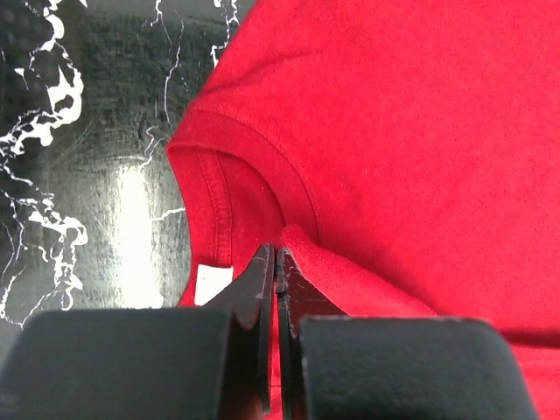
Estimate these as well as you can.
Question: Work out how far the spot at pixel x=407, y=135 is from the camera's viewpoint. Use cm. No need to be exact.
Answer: About 21 cm.

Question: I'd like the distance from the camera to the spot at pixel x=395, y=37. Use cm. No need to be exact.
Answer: It's about 20 cm away.

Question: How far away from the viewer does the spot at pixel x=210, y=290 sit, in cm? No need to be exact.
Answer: It's about 20 cm away.

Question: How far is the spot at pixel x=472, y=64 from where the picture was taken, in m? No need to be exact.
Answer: 0.21 m.

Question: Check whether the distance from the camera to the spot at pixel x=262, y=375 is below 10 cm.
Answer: Yes.

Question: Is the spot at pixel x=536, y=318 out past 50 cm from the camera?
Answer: No.

